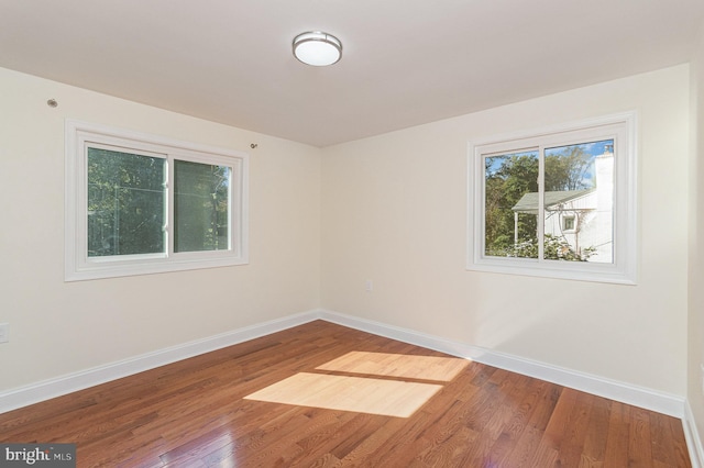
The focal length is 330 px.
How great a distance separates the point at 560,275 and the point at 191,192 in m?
3.52

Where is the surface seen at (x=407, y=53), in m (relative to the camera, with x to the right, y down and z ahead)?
(0.35, -1.13, 2.04)

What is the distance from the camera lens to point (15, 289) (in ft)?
7.59

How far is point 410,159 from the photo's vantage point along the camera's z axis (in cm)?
359

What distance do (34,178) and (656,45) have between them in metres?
4.24

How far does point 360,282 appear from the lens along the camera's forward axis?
162 inches

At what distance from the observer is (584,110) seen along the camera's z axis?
2535 mm

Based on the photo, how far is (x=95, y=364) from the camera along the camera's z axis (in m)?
2.65

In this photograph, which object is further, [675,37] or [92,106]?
[92,106]

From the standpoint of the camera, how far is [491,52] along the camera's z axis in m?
2.03

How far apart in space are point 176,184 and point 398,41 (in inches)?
98.0

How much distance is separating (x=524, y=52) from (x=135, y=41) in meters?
2.35

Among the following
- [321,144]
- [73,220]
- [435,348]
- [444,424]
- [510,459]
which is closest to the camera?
[510,459]

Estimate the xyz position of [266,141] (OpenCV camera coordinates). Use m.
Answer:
(-1.02, -1.11, 3.88)

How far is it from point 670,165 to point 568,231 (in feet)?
2.51

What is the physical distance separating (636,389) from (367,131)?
327cm

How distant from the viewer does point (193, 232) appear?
3371 millimetres

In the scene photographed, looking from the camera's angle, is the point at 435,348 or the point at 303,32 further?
the point at 435,348

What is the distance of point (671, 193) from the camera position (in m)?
2.21

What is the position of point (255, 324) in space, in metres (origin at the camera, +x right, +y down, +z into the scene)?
(-1.12, 1.06, 3.79)

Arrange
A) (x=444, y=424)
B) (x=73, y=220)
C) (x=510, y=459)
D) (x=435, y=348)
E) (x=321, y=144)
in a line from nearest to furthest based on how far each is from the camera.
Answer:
1. (x=510, y=459)
2. (x=444, y=424)
3. (x=73, y=220)
4. (x=435, y=348)
5. (x=321, y=144)

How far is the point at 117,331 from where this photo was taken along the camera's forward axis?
2.76 metres

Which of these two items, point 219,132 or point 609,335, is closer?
point 609,335
